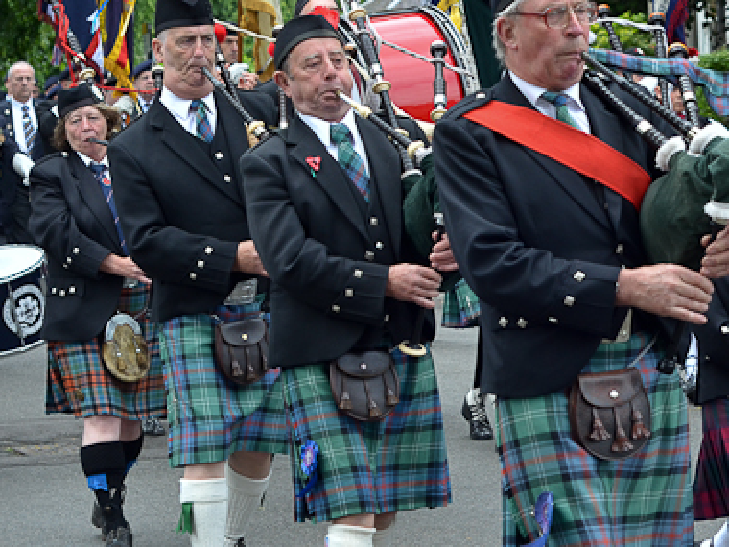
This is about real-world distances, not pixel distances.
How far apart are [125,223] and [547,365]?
386 centimetres

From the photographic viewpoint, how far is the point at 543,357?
7624mm

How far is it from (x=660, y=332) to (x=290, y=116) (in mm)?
2485

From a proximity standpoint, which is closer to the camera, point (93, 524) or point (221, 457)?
point (221, 457)

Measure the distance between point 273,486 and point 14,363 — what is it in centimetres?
1010

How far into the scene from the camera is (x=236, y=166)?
37.6 ft

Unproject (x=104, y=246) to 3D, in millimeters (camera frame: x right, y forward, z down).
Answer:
(-980, 13617, -101)

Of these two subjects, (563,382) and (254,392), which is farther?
(254,392)

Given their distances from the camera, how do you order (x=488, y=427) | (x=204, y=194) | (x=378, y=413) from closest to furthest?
(x=378, y=413) → (x=204, y=194) → (x=488, y=427)

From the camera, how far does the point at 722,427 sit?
10.3 meters

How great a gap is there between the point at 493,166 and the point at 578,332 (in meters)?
0.41

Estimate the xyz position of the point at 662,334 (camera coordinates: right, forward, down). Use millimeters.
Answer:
(657, 7907, 135)

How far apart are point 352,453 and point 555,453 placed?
195 centimetres

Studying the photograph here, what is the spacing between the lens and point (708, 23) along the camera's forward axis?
4247cm

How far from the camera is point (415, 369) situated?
986 cm

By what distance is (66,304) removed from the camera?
13607 mm

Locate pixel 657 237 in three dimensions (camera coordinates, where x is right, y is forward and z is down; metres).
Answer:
(0.61, 7.50, -0.08)

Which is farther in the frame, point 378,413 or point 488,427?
point 488,427

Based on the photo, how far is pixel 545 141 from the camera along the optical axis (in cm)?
765

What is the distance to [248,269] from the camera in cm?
1102

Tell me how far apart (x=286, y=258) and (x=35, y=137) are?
14.0 meters

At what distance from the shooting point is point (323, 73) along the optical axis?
995cm

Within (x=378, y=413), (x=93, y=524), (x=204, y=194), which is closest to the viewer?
(x=378, y=413)
